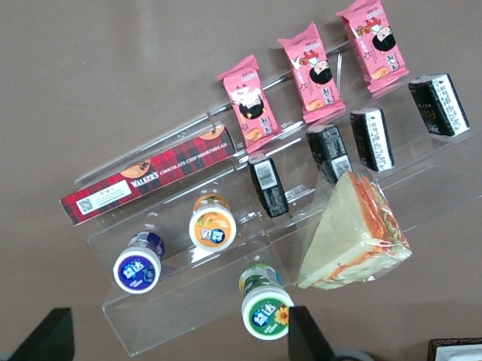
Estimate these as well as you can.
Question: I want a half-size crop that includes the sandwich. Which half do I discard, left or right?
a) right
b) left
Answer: b

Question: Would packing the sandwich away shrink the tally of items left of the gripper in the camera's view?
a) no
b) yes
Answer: a

